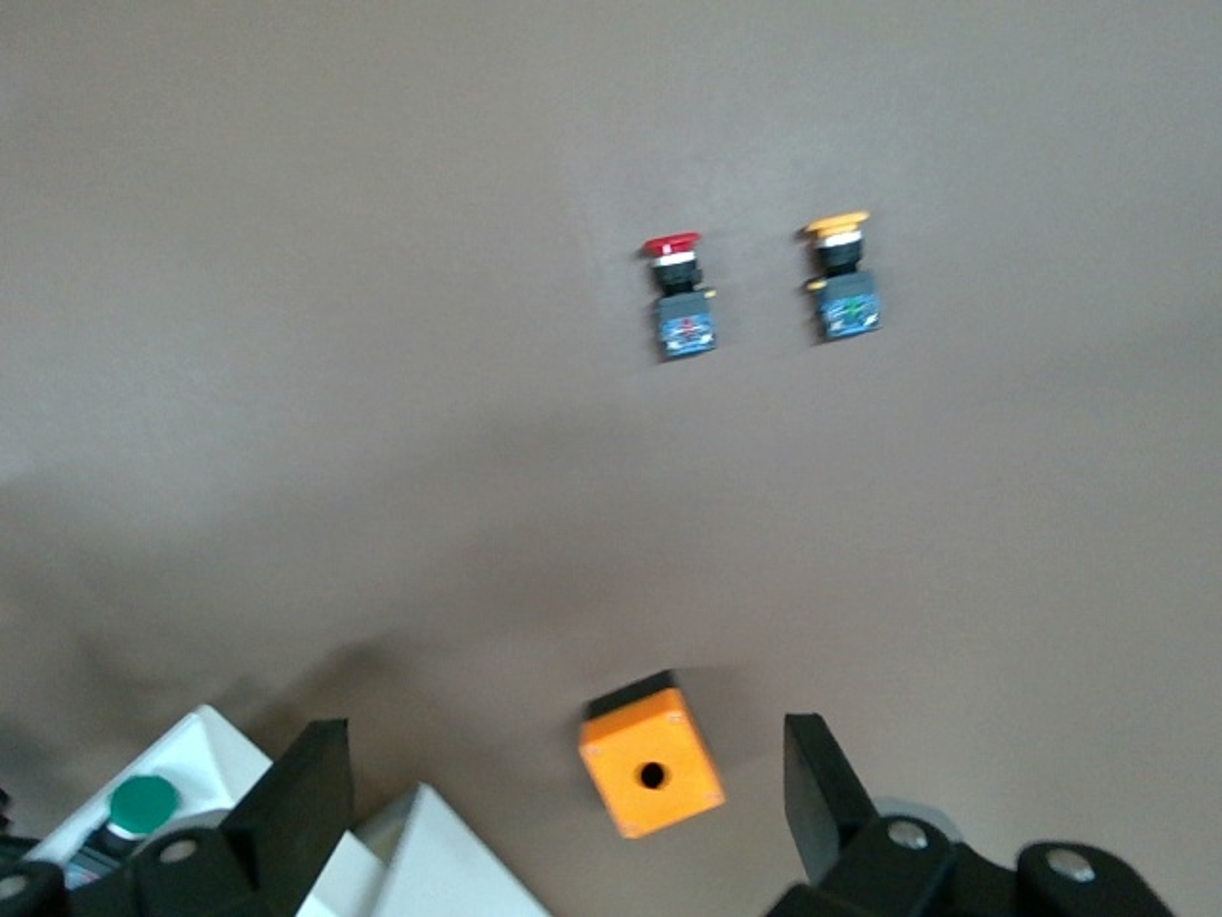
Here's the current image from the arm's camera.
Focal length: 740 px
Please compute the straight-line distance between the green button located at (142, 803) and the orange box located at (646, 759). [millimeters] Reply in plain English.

Straight-line distance, the green button located at (142, 803) to the orange box located at (646, 759): 312 millimeters.

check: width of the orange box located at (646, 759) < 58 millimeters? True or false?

False

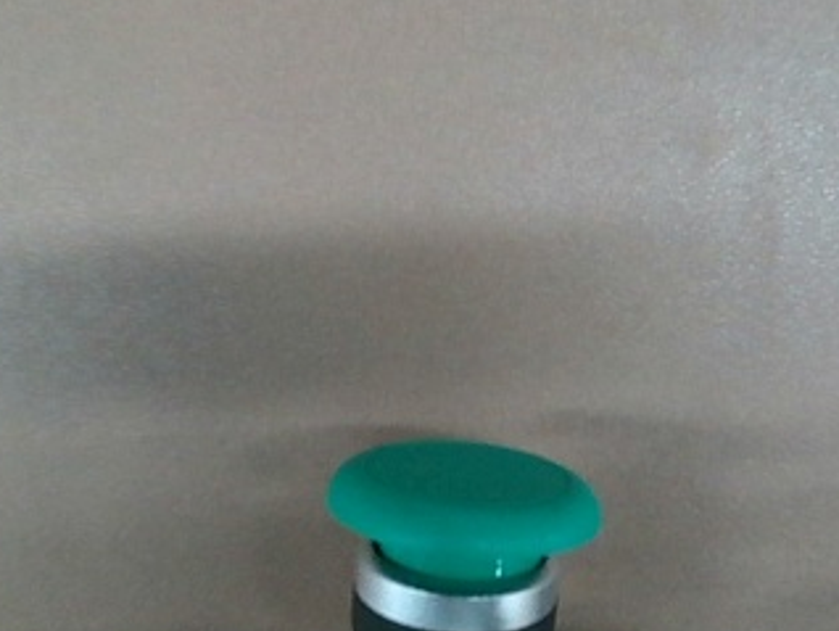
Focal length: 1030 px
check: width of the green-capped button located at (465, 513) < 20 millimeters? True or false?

False

